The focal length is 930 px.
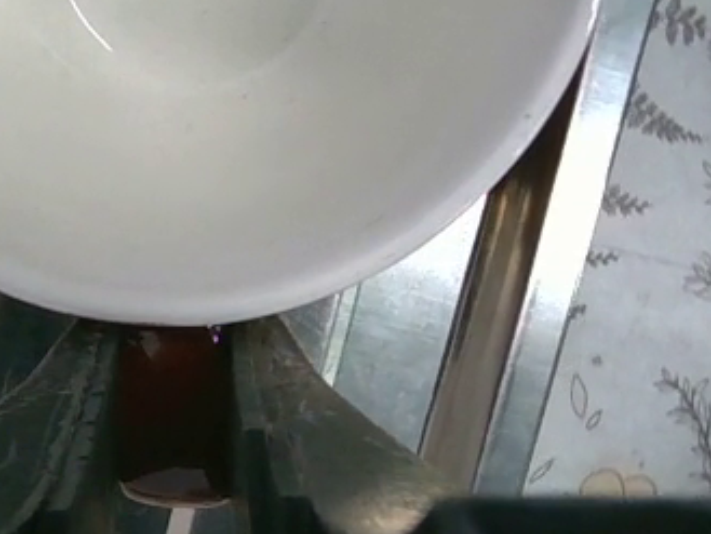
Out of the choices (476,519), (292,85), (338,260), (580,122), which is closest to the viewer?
(476,519)

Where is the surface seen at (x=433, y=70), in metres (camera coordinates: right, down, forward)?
(0.010, -0.027, 0.131)

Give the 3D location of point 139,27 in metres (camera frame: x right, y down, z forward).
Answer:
(-0.035, -0.039, 0.145)

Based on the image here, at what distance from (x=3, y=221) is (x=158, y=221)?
0.072ft

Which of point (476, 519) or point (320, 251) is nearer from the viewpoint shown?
point (476, 519)

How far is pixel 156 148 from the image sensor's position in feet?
0.458

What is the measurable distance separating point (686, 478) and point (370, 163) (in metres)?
0.125

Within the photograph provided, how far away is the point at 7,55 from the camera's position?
13.1 cm

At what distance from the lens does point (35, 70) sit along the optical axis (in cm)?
13.5

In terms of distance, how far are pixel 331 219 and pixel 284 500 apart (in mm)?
59

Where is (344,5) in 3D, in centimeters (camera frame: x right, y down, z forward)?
(-0.2, -4.1, 14.4)

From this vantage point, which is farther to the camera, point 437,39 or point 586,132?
point 586,132

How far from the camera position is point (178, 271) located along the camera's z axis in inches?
4.84

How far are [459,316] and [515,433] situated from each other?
0.093ft

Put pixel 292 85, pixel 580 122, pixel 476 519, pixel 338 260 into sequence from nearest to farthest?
pixel 476 519
pixel 338 260
pixel 292 85
pixel 580 122

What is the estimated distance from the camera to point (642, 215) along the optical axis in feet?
0.685

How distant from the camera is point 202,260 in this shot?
0.411 ft

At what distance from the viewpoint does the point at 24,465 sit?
0.079 meters

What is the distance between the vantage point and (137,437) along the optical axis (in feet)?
0.407

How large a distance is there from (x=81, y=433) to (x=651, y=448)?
0.513 ft

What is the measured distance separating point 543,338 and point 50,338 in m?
0.105

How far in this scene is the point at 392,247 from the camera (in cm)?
12.0

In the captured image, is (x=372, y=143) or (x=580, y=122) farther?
(x=580, y=122)
